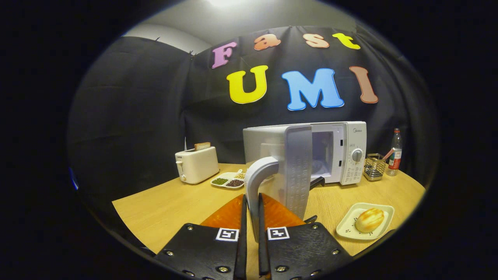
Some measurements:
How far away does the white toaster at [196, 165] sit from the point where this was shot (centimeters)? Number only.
51.5
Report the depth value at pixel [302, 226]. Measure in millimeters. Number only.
63
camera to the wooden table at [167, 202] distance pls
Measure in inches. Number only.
13.1
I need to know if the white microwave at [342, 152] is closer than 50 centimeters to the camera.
Yes.
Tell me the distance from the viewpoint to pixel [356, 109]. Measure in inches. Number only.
20.1
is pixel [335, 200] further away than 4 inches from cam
Yes.
